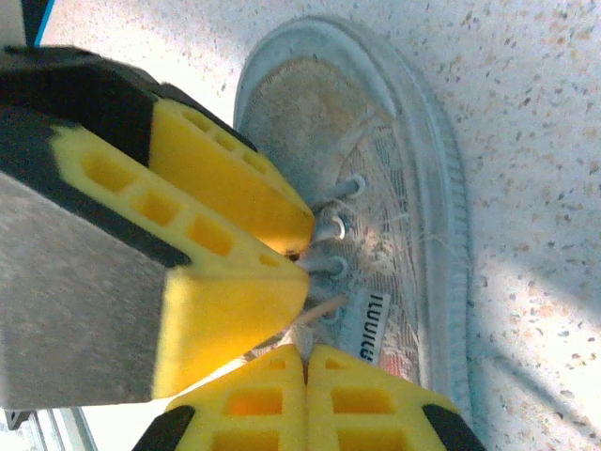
The camera depth at the spot at pixel 583,300 is 0.13 m.
Comparing how far the spot at pixel 519,273 and the spot at pixel 225,109 are from the camera, the nearer is the spot at pixel 519,273.
Between the spot at pixel 578,323 and the spot at pixel 100,209, the nearer to the camera turns out to be the spot at pixel 100,209.
In terms of distance to the camera, between the spot at pixel 568,69 and the spot at pixel 239,92 the larger belongs to the spot at pixel 239,92.
In the real scene, the spot at pixel 100,209 and the spot at pixel 568,69 are separated by 0.17 m, point to point.
The actual distance between the spot at pixel 519,273 and the spot at pixel 239,92 is close to 0.14 m.
